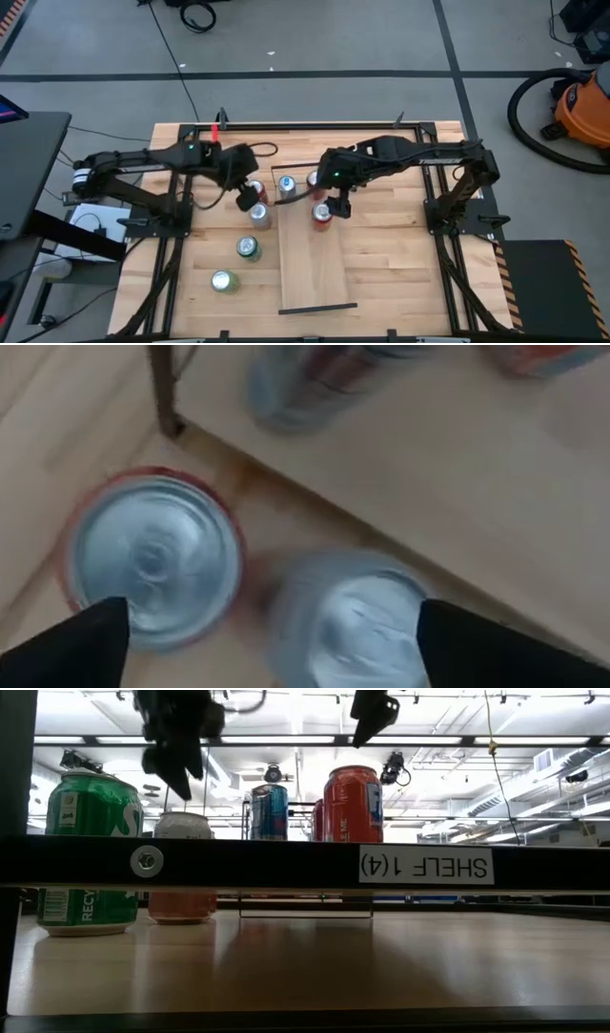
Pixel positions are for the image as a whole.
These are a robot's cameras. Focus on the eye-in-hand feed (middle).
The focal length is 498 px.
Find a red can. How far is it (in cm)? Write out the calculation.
Pixel: (154, 556)
Edges: (77, 509), (229, 601)
Span in the image = √((229 − 77)² + (601 − 509)²) = 178 px
Real span ≈ 5.8 cm
Depth = focal length × real span ÷ span in the image = 498 × 5.8 ÷ 178 = 16.2 cm
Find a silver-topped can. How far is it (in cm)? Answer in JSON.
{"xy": [354, 634], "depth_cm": 17.1}
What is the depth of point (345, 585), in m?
0.17
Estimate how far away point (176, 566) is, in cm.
16.1
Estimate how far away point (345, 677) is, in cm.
17.0
